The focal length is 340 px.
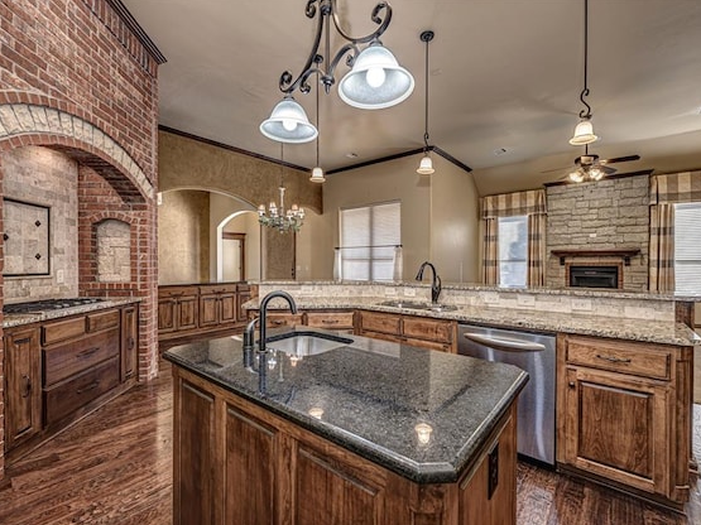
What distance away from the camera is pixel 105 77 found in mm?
2779

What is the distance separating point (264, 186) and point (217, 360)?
17.6 feet

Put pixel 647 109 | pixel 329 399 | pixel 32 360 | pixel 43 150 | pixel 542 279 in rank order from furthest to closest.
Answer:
pixel 542 279
pixel 647 109
pixel 43 150
pixel 32 360
pixel 329 399

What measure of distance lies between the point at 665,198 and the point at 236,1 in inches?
290

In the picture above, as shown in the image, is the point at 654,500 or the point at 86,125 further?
the point at 86,125

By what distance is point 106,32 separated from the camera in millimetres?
2751

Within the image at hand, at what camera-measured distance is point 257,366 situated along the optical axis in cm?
134

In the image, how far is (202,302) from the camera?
233 inches

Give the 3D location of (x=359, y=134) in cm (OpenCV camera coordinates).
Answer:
(14, -199, 527)

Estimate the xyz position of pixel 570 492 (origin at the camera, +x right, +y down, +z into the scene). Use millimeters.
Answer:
(1297, 1360, 1986)

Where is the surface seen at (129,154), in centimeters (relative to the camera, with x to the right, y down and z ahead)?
(-205, -100, 317)

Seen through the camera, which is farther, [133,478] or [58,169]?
[58,169]

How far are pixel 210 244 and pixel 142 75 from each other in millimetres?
4996

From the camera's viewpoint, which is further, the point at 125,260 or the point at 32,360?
the point at 125,260

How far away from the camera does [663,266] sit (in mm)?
6037

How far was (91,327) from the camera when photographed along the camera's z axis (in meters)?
2.85

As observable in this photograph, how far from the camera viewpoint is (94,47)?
2.63 meters

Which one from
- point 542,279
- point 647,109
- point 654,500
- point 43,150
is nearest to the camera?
point 654,500

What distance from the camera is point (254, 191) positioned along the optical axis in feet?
20.2

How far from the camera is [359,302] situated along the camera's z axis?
11.3 ft

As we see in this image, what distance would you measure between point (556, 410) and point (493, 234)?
605 centimetres

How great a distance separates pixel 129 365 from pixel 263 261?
185 inches

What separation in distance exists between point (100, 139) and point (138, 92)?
806 millimetres
